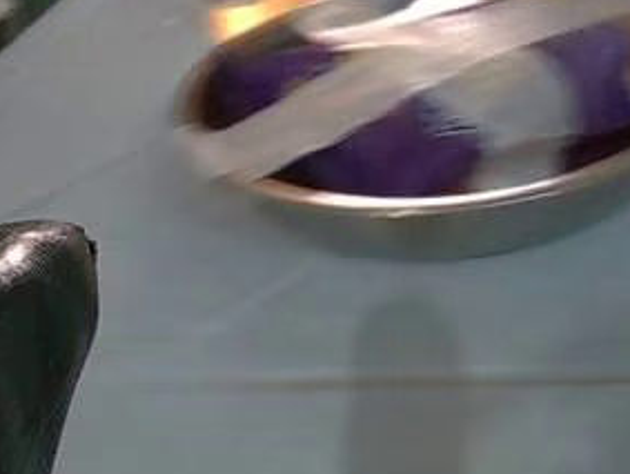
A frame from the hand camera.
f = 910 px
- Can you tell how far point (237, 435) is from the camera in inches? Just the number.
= 8.3
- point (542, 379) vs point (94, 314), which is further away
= point (542, 379)
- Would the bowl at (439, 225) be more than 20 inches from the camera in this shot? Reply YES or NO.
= NO
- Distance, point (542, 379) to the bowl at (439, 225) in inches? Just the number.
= 1.9
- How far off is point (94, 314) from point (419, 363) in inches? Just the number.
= 4.9
